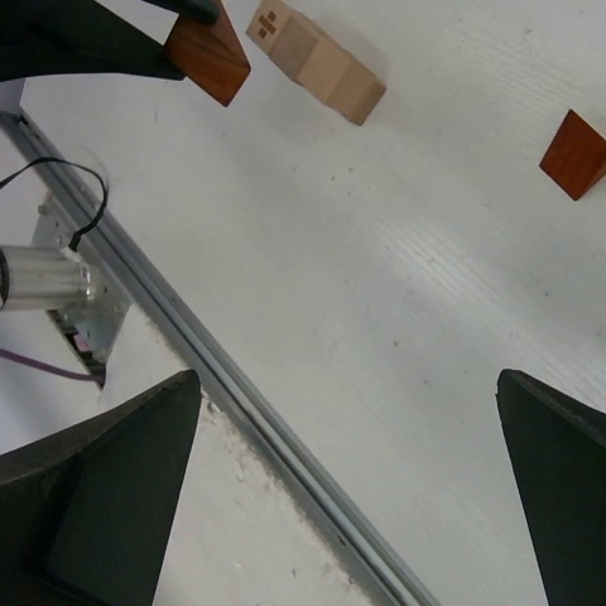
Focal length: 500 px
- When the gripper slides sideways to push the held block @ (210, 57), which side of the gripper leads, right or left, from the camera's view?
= left
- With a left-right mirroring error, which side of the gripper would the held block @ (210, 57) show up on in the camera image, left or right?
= right
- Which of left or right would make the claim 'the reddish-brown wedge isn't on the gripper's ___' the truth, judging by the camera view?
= left
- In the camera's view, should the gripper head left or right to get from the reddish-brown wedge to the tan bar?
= left
